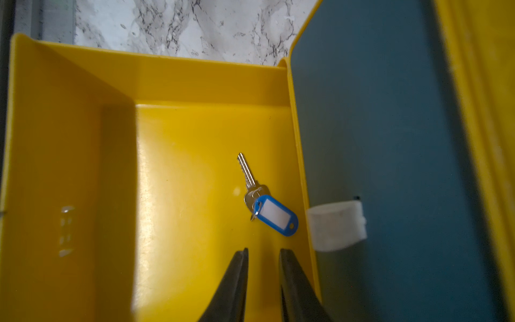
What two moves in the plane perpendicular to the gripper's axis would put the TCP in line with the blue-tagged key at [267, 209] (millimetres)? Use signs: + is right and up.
[+7, -24]
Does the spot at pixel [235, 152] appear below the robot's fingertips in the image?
no
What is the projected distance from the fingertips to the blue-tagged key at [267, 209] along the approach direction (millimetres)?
67
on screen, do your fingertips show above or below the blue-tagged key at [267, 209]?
below
